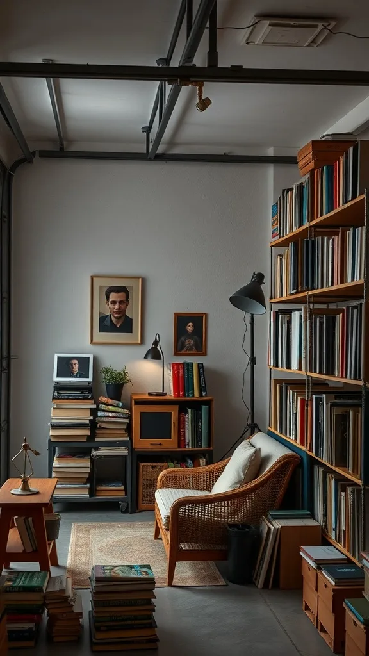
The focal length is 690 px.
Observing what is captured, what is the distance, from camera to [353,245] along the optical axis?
12.2ft

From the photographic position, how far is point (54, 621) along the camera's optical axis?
350 centimetres

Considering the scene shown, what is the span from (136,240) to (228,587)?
3325mm

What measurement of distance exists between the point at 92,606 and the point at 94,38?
10.4 ft

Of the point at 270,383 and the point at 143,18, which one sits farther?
the point at 270,383

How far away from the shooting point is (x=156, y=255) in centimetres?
646

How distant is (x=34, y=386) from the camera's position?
6.31 metres

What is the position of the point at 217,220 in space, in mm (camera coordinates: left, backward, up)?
(-313, -6535, 1017)

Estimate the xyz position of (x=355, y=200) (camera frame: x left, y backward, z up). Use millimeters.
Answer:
(-895, -3617, 667)

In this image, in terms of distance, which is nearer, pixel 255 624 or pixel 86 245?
pixel 255 624

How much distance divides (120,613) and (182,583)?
2.99 ft

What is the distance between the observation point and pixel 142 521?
5680 mm

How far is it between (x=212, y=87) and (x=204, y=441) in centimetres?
296

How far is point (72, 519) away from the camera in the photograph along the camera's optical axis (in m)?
5.69

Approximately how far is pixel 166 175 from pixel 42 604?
414 cm

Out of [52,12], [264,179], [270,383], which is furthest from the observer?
[264,179]

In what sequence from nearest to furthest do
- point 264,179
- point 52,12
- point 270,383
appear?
1. point 52,12
2. point 270,383
3. point 264,179

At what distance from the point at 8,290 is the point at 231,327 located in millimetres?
2088

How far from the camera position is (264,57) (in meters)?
4.30

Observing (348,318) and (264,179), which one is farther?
(264,179)

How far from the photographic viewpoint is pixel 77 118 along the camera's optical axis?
18.4 ft

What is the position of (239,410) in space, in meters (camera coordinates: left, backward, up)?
(-0.53, -6.56, -0.78)

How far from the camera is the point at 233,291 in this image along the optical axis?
655 centimetres
